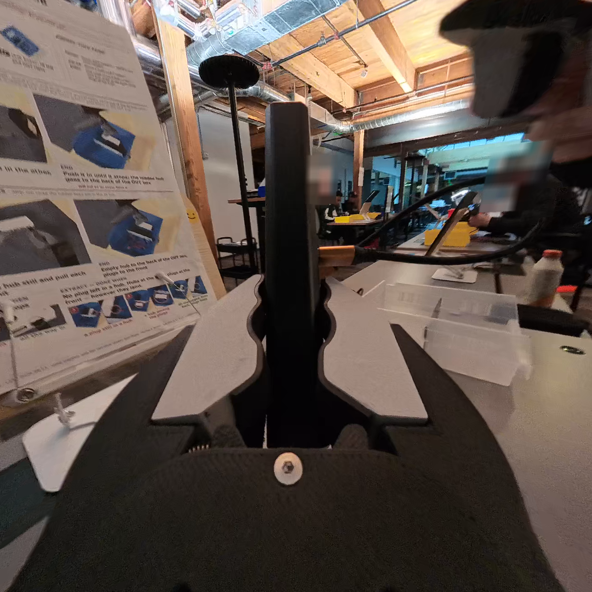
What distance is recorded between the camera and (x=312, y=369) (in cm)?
10.2

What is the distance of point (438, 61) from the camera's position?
4582 mm

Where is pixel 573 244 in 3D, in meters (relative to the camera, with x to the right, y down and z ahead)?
(1.778, -0.333, 1.592)

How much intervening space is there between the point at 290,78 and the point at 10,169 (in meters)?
5.666

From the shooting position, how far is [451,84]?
4.578 m

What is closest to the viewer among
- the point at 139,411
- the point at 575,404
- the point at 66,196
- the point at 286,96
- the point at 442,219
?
the point at 139,411

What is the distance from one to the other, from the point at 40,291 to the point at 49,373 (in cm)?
8.7

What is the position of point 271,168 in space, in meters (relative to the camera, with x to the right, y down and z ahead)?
(-0.012, -0.062, 0.120)

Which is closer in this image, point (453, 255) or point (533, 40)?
point (533, 40)

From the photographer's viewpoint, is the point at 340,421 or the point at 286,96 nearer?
the point at 340,421

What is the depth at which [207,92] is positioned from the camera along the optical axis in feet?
10.693

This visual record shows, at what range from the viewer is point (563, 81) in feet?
0.545

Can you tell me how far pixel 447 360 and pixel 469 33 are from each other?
0.453 m

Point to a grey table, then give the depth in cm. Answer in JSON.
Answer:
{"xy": [551, 416], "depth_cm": 35.7}

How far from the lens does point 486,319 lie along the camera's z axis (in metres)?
0.565

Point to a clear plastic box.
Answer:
[461,330]

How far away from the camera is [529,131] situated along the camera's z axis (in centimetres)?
19.8

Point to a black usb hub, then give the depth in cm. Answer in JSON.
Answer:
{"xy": [286, 243], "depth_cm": 11.0}

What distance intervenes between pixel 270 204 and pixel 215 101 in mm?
5770

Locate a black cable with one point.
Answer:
(442,257)

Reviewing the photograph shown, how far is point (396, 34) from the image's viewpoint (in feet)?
12.359

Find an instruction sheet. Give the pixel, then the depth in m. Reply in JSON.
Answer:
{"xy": [80, 192], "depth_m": 0.304}
